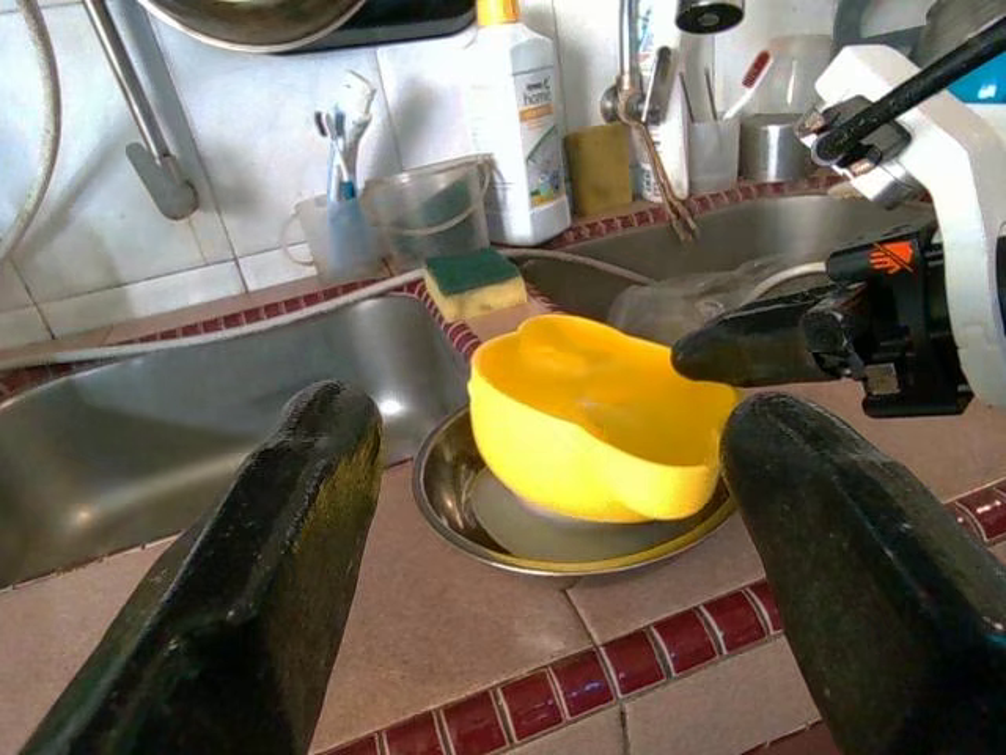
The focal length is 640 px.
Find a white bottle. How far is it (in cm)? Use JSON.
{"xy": [511, 77], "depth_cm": 56.8}
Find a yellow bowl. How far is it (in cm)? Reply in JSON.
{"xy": [582, 447], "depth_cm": 20.6}
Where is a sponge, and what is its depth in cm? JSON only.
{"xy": [473, 283], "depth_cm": 50.0}
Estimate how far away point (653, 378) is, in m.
0.28
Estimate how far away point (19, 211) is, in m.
0.57
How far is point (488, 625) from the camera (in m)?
0.23
